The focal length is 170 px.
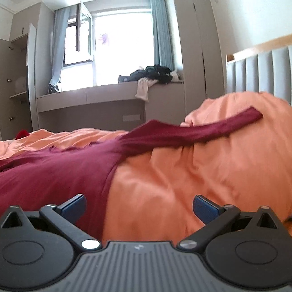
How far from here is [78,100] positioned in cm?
185.6

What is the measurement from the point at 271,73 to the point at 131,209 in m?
1.133

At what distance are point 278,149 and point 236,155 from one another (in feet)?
0.330

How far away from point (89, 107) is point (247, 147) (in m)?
2.425

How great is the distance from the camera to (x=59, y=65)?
2.052 meters

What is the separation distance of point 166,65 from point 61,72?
1692 millimetres

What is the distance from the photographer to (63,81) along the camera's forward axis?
2.405 metres

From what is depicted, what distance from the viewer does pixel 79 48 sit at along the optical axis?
1.772 metres

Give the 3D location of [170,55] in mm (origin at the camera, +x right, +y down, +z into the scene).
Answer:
(357, -1326, 2171)

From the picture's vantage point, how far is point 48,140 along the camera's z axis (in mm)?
685

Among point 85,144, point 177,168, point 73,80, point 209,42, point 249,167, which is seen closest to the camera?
point 249,167

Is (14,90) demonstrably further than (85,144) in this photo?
Yes

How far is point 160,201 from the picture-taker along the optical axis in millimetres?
237

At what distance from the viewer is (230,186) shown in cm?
26.0

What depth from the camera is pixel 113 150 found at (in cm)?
41.2

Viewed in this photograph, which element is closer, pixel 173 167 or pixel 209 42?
pixel 173 167

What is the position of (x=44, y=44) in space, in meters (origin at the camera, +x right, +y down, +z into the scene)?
(-1.498, -1.567, 1.813)
